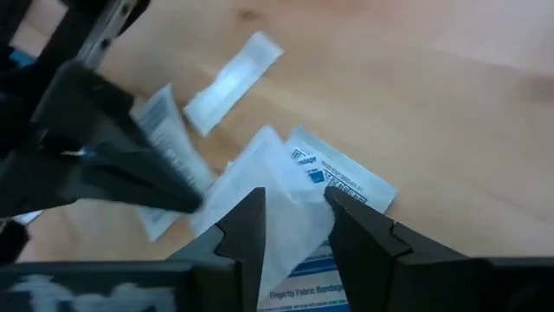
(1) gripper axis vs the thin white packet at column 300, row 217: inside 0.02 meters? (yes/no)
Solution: yes
